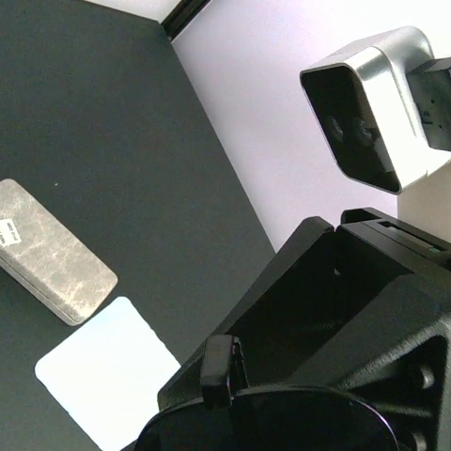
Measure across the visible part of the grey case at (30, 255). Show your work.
True size ~ 7.1 cm
Opposite edges: (12, 277), (60, 223)
Size in the image = sqrt((60 - 12)**2 + (277 - 223)**2) = 72 px
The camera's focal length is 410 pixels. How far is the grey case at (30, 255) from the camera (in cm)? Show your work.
Depth = focal length * true size / size in the image = 410 * 7.1 / 72 = 40.4 cm
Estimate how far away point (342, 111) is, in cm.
12.3
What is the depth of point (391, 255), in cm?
12.4
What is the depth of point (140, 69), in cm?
71.0
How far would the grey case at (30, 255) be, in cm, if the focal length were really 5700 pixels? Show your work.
Depth = focal length * true size / size in the image = 5700 * 7.1 / 72 = 562.1 cm
